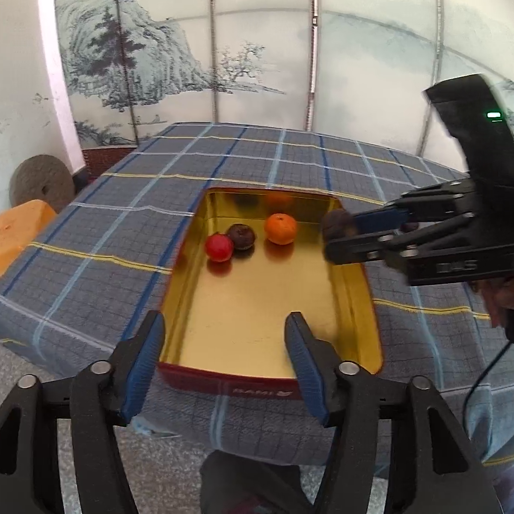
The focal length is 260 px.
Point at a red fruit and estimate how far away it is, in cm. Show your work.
Pixel: (218, 244)
Endpoints: (219, 233), (219, 262)
Size in pixels = 262 − 233 = 29 px
Real size ≈ 3.2 cm
Distance = focal length × real size / size in pixels = 260 × 3.2 / 29 = 28.7 cm
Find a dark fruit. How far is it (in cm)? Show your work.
Pixel: (242, 234)
Endpoints: (234, 224), (249, 248)
Size in pixels = √((249 − 234)² + (248 − 224)²) = 28 px
Real size ≈ 3.5 cm
Distance = focal length × real size / size in pixels = 260 × 3.5 / 28 = 32.5 cm
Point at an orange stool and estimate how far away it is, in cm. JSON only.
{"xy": [11, 230], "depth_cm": 64.9}
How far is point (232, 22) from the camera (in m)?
0.82
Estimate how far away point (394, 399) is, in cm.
5.7
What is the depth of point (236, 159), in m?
0.52
